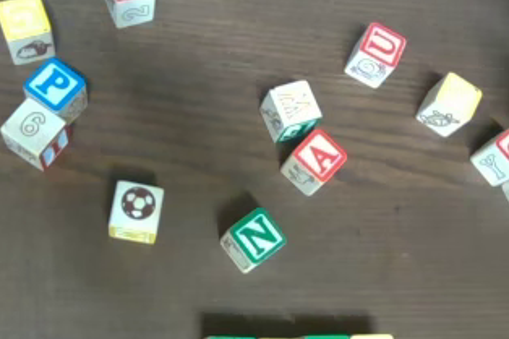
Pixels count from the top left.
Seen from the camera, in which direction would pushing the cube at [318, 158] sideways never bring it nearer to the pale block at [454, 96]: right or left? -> left
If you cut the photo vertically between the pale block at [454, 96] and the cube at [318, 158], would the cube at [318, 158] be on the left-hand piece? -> yes
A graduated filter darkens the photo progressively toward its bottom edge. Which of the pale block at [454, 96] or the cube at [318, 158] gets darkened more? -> the cube
